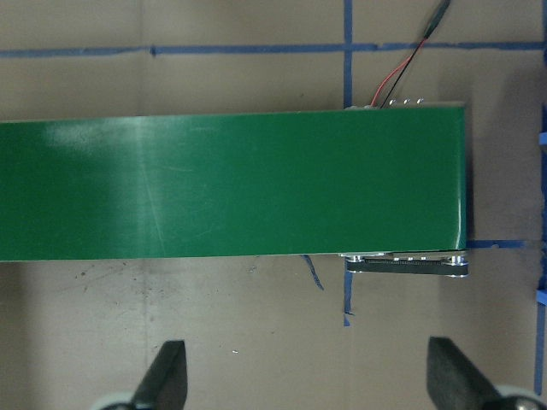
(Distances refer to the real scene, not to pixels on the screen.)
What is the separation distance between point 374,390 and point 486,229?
0.799 feet

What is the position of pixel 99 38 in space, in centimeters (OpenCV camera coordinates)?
(-21.1, -20.1, 47.7)

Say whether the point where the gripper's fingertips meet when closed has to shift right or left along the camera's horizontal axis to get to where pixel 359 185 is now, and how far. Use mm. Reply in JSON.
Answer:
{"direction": "right", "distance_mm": 76}

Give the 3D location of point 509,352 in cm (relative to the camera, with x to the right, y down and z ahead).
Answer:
(29.2, 18.4, 49.3)

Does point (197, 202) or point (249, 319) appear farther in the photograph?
point (249, 319)

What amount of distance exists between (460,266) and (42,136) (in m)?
0.457

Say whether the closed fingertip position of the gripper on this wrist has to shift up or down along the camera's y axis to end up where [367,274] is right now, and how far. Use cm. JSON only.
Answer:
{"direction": "down", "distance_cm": 2.8}

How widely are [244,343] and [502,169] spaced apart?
0.380 meters

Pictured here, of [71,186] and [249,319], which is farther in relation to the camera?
[249,319]

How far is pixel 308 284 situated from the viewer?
0.492 meters

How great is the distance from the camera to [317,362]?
49.7 cm

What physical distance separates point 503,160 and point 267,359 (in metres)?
0.378

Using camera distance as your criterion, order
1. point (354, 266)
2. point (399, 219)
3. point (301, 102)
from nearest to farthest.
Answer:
point (399, 219) → point (354, 266) → point (301, 102)

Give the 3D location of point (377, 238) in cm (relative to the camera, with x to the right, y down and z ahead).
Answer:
(10.7, 3.5, 41.5)

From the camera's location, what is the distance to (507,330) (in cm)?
49.1

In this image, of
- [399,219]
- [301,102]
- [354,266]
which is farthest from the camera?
[301,102]

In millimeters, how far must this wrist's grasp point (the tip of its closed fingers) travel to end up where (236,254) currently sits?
263

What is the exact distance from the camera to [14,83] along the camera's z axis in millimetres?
480

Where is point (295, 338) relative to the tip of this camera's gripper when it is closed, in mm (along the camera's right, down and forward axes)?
(13, 109, 336)

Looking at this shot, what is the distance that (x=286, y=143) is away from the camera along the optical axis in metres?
0.413

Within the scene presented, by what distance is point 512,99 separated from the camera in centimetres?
47.3

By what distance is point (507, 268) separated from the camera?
0.486 m

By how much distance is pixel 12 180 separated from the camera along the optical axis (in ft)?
1.367

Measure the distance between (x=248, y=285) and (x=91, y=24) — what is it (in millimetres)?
369

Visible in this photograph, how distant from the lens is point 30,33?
47.7 centimetres

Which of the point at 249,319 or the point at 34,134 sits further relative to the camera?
the point at 249,319

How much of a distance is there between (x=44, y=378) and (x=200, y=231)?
0.993ft
